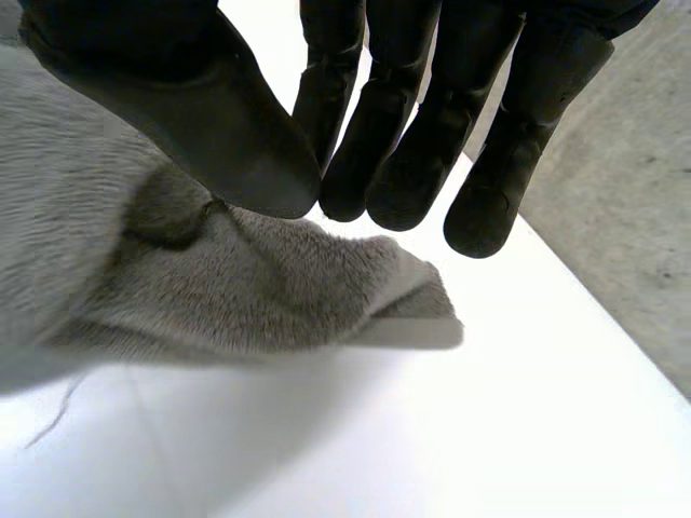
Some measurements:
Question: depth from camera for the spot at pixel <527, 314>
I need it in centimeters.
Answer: ~45.1 centimeters

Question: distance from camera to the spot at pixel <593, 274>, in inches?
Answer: ~21.3 inches

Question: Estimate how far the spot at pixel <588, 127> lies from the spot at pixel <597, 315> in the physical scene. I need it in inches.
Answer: ~9.2 inches

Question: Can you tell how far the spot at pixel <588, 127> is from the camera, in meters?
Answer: ~0.526 meters

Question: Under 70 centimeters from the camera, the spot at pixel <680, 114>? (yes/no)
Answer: yes

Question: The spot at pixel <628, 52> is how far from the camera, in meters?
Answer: ~0.489 meters

